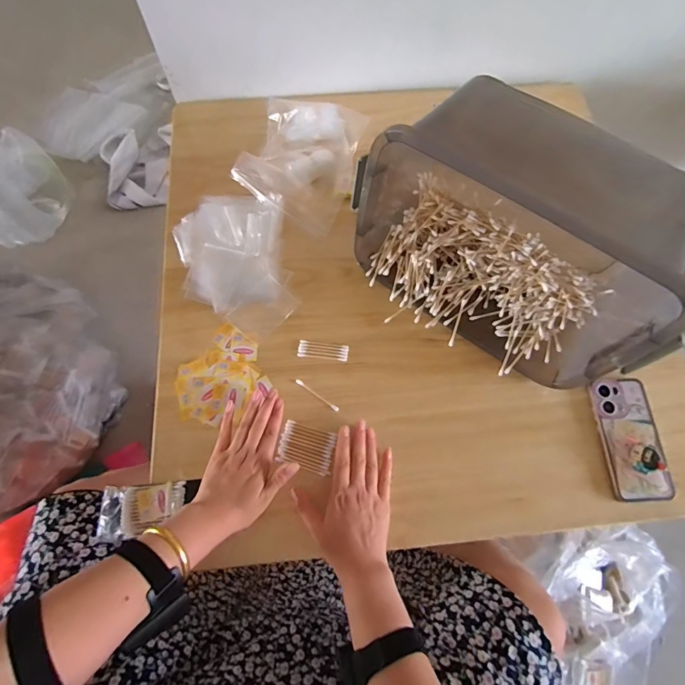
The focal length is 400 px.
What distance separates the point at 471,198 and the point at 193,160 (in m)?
0.47

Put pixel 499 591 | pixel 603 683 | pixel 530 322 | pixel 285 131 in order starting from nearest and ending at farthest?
pixel 499 591 < pixel 530 322 < pixel 285 131 < pixel 603 683

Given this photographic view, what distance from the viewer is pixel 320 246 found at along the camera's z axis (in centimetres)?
63.4

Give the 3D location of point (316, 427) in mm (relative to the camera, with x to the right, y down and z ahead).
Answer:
(-36, 118, 550)

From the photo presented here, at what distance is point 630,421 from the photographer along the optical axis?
0.55m

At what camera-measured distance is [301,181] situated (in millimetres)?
653

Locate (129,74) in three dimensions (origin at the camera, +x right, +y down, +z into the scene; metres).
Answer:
(-0.775, -0.977, 1.455)

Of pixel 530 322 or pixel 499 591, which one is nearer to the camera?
pixel 499 591

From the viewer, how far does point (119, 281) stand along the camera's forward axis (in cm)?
130.0

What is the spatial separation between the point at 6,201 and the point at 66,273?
240 mm

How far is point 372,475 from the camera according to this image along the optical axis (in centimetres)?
51.1

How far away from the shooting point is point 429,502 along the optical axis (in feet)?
1.76

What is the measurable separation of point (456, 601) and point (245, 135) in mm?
789

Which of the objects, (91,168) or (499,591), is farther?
(91,168)

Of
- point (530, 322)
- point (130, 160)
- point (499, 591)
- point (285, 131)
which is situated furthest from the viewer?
point (130, 160)

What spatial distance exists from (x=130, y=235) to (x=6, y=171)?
34.5 cm

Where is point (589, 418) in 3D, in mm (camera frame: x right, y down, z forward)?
(345, 107, 559)

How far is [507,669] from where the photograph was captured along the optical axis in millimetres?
425

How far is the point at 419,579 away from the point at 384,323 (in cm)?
38.3

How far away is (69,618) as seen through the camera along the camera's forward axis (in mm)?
313

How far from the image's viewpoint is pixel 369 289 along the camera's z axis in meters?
0.61

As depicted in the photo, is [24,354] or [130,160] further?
[130,160]

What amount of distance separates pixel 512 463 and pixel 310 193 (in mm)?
513
